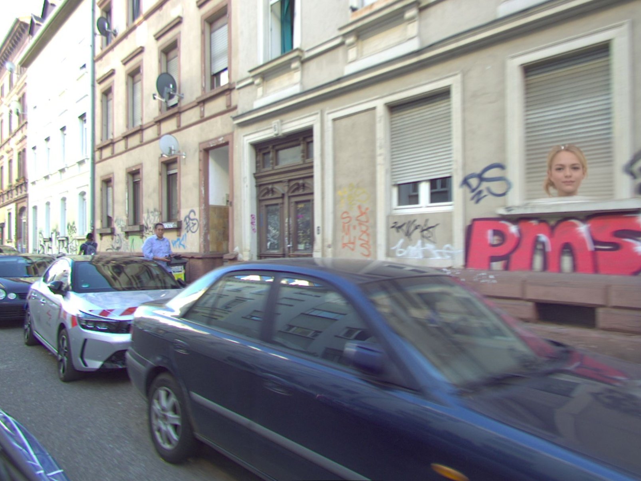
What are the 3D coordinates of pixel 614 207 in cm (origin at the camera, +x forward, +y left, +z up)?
(439, -334, 37)

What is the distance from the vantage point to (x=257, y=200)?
9358mm

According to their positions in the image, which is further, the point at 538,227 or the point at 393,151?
the point at 393,151

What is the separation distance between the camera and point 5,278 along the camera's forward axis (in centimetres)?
985

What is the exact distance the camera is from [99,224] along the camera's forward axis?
1601 cm

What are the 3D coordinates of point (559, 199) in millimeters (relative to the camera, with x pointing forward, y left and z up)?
(5010, -3091, 519)

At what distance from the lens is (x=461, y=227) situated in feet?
18.8

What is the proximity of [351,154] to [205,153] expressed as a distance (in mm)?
5122

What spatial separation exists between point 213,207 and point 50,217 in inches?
609

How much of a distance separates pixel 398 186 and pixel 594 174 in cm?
281

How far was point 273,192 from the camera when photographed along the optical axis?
896 centimetres

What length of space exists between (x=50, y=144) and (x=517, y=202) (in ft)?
76.6

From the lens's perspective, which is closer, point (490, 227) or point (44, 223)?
point (490, 227)

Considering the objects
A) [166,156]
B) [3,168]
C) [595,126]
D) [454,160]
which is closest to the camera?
[595,126]

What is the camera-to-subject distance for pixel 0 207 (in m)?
30.0

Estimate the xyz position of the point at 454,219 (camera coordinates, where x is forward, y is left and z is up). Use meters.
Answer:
(5.83, -1.99, 0.30)

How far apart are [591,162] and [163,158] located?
11000 millimetres

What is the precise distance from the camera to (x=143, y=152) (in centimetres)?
1329

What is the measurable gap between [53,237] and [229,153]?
15.3 m

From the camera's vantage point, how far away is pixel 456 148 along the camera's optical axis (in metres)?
5.77

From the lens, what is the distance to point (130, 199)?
14.2 meters

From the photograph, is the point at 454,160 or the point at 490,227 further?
the point at 454,160

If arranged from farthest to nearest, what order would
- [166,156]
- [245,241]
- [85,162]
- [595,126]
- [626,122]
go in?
1. [85,162]
2. [166,156]
3. [245,241]
4. [595,126]
5. [626,122]
